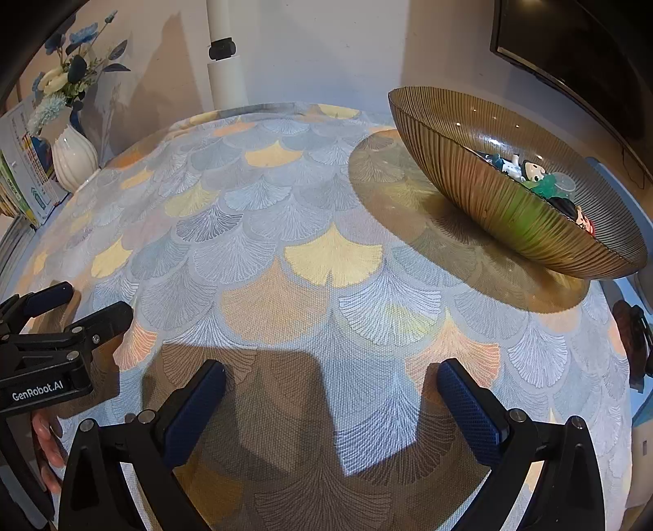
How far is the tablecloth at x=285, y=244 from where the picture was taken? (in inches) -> Around 5.9 inches.
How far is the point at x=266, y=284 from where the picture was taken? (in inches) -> Around 5.3 inches.
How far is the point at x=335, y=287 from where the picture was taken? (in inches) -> Around 5.2 inches.
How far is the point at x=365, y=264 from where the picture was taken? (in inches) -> Around 5.5 inches.
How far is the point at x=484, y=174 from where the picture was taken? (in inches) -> Around 3.5 inches.
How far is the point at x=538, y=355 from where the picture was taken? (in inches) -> Around 4.1 inches.
